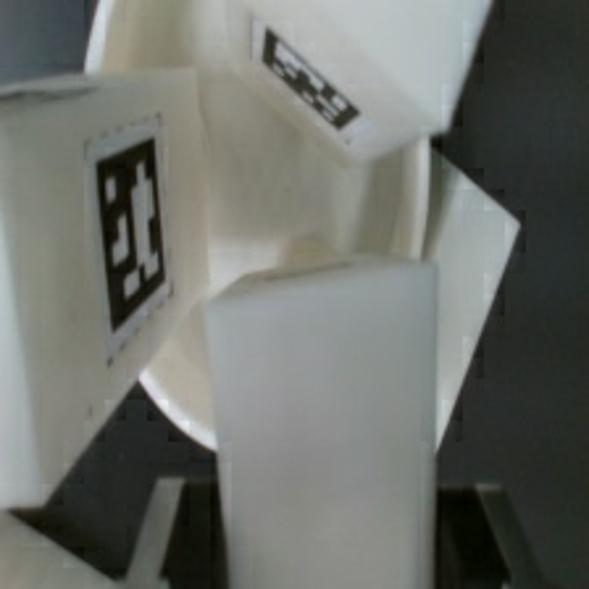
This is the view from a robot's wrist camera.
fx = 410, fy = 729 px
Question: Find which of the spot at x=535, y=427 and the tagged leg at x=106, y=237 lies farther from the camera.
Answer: spot at x=535, y=427

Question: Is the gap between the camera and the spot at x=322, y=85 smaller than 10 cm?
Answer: Yes

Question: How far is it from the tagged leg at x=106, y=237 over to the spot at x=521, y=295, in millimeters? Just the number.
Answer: 144

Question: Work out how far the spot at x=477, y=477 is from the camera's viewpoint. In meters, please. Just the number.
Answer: 0.172

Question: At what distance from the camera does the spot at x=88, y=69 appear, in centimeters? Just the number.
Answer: 11.6

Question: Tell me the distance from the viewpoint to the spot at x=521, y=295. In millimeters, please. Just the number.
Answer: 158

